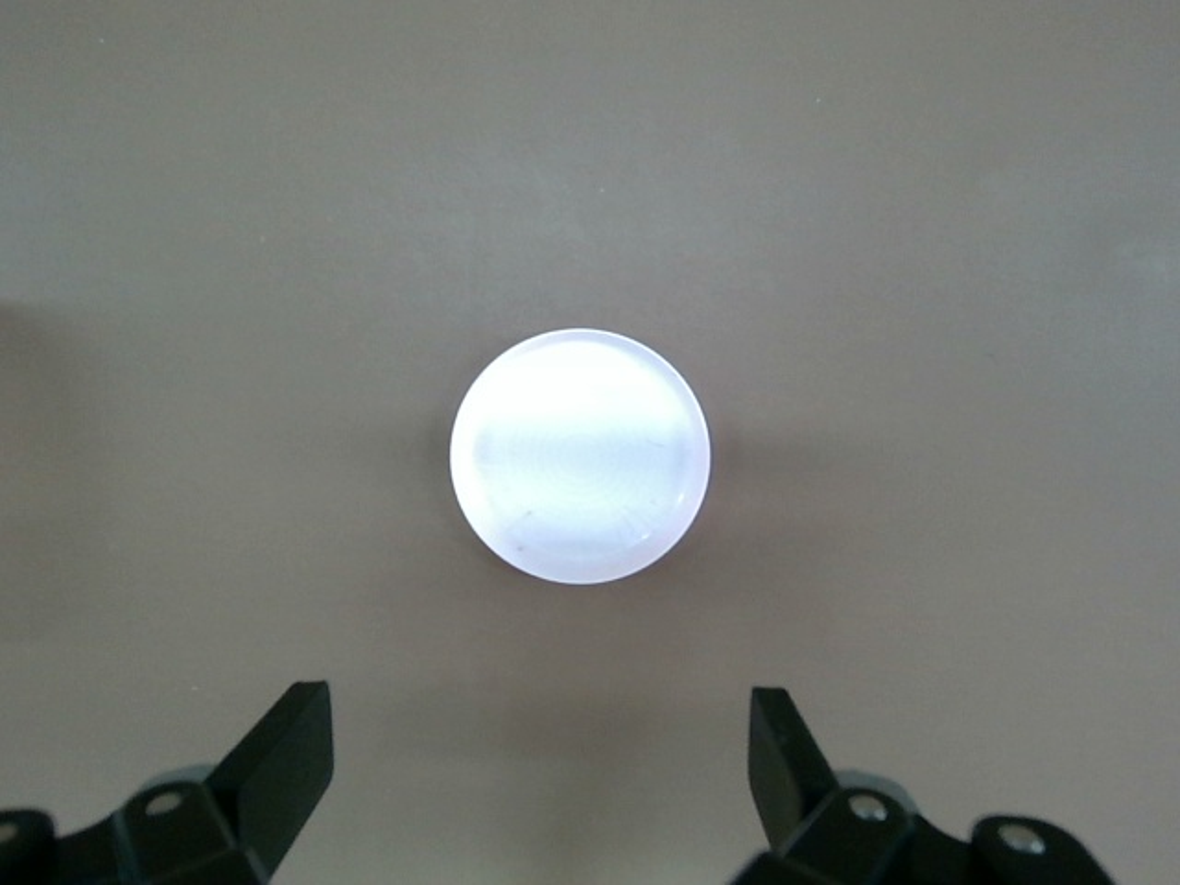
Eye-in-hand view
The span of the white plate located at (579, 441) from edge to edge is 185 mm.
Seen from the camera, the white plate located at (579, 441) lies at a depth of 521 mm.
